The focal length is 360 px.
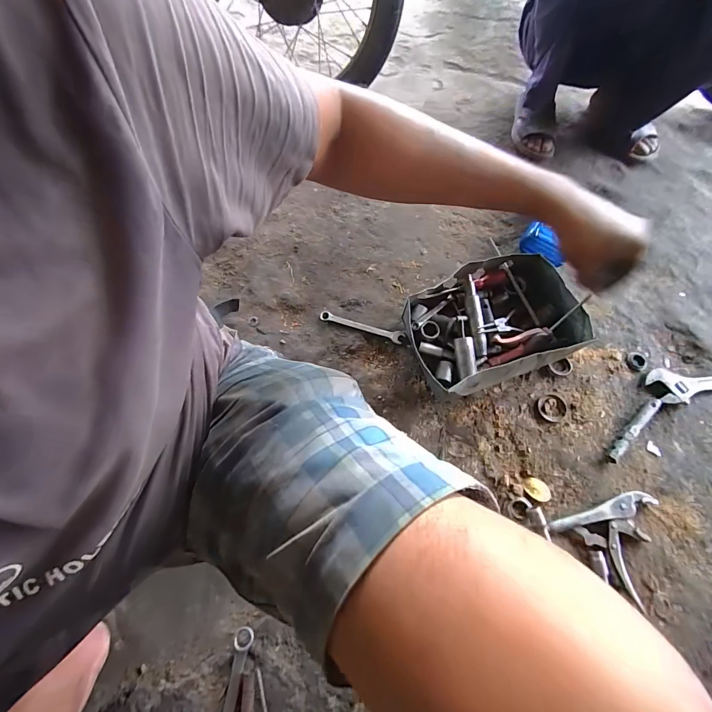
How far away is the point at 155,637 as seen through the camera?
2.063ft

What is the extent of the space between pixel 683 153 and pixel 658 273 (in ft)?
1.421

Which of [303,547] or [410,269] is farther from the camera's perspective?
[410,269]

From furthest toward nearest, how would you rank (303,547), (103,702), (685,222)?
(685,222) → (103,702) → (303,547)

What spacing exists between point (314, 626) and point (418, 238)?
78.8 cm

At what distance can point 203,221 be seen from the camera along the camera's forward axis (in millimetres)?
199

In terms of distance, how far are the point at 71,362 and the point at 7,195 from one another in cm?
6.7

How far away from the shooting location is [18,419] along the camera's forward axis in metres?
0.152

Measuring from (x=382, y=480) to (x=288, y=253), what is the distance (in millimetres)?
726

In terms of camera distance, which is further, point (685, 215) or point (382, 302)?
point (685, 215)

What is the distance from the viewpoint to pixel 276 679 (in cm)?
58.8

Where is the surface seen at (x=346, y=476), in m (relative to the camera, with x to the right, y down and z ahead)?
(-0.005, 0.071, 0.227)

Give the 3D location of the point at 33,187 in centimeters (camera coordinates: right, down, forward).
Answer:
(-11.3, -6.0, 12.7)

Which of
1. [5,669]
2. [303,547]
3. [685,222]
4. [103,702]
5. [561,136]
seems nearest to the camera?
[303,547]

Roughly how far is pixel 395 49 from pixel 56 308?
4.799 feet

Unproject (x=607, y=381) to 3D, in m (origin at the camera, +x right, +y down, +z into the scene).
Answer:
(0.508, 0.047, 0.726)

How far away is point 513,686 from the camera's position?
0.144 m

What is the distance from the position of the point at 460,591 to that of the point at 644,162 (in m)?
1.235

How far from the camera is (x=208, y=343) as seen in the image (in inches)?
13.93

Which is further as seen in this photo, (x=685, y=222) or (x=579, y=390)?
(x=685, y=222)

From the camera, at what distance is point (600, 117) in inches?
34.50

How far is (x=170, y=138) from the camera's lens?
16.7 centimetres

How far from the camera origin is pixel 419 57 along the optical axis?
1149 mm
